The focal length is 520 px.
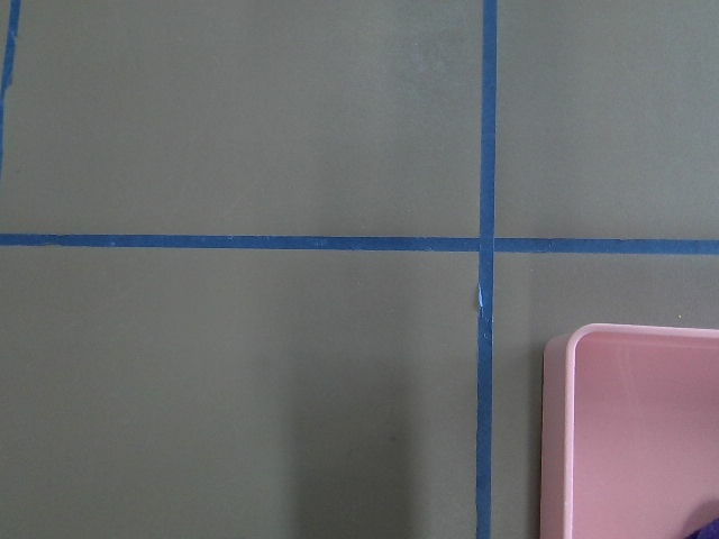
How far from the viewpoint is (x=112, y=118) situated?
422mm

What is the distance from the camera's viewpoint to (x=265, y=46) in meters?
0.409

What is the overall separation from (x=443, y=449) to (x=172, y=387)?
0.674ft

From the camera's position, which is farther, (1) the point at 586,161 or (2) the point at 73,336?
(2) the point at 73,336

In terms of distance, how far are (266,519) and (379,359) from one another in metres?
0.140

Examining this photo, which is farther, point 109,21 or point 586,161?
point 109,21

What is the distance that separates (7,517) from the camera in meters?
0.401

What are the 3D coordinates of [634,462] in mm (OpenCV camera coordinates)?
(180, 128, 341)

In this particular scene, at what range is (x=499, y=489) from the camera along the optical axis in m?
0.354

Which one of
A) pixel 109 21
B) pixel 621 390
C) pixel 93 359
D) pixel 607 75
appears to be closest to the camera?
pixel 621 390

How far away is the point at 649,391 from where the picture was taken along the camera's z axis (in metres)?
0.344

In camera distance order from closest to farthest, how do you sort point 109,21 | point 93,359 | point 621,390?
1. point 621,390
2. point 93,359
3. point 109,21

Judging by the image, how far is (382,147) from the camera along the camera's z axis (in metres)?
0.388

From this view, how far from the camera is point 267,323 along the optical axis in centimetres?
38.8

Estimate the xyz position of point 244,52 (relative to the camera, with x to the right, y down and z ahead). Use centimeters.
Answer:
(-9.2, -17.1, 41.2)

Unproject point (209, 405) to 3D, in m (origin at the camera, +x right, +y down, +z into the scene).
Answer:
(-0.113, 0.103, 0.387)

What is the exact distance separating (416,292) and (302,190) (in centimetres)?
11.5

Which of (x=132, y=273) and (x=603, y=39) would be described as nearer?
(x=603, y=39)

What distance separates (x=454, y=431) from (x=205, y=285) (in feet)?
0.699

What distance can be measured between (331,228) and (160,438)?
8.03 inches

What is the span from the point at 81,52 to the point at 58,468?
0.337 meters

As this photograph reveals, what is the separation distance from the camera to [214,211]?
402 mm

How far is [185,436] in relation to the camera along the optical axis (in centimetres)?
38.8
